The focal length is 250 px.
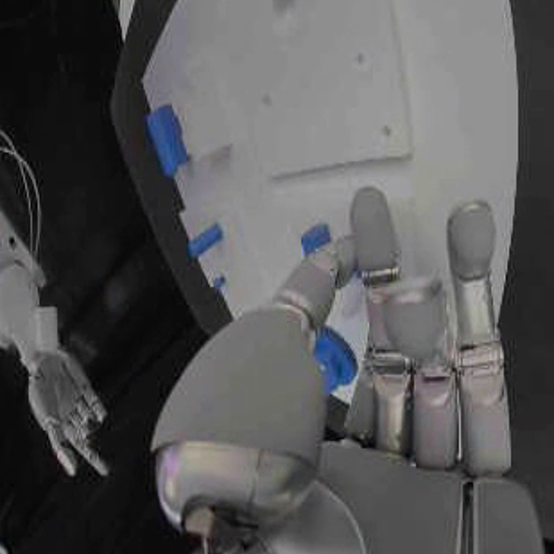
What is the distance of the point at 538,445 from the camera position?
0.092 metres

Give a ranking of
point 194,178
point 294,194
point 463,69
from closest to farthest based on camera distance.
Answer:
point 463,69 < point 294,194 < point 194,178

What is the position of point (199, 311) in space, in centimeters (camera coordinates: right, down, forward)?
(-21.9, 7.3, 68.0)

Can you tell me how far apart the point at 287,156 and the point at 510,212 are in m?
0.130

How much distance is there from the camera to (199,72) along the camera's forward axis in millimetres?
171

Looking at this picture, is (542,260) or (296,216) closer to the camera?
(542,260)

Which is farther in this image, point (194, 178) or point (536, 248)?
point (194, 178)

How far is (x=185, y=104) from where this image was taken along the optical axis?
0.206 m

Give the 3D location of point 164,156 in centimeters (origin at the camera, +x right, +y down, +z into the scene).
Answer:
(-13.3, -10.9, 25.9)

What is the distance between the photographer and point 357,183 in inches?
5.18

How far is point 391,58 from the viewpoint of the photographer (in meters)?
0.082

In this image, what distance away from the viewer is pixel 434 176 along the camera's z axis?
9.6cm

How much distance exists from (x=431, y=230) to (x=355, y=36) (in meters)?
0.086

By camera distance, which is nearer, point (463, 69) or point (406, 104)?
point (463, 69)

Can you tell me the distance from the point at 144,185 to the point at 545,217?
677mm

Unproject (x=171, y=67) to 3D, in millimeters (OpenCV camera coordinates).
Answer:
(-123, -179, 222)

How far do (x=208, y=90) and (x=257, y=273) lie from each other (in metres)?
0.157

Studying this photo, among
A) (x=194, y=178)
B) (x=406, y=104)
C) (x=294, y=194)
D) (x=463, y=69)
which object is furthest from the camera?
(x=194, y=178)

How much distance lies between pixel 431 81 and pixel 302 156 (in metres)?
0.082

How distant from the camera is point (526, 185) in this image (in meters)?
0.065

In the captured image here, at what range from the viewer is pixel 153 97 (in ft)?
0.932

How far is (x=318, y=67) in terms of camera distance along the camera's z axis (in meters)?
0.109

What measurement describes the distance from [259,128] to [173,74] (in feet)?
0.500
